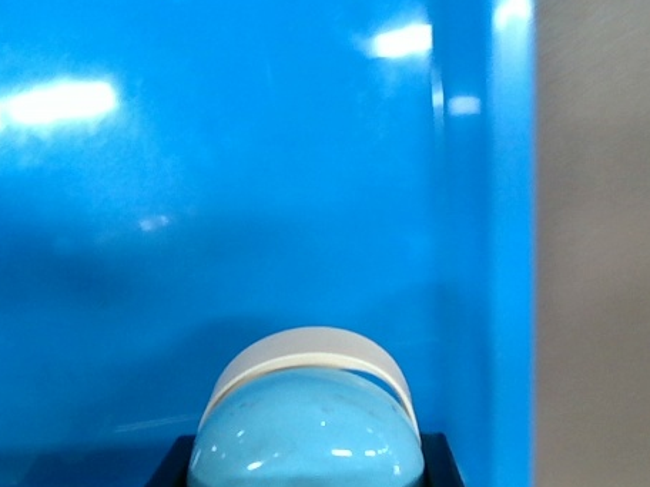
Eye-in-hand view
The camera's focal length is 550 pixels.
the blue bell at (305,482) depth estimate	11 centimetres
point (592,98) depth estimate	20 centimetres
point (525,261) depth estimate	18 centimetres
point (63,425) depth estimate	23 centimetres
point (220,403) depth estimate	13 centimetres
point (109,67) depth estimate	20 centimetres
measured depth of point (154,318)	22 centimetres
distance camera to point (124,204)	21 centimetres
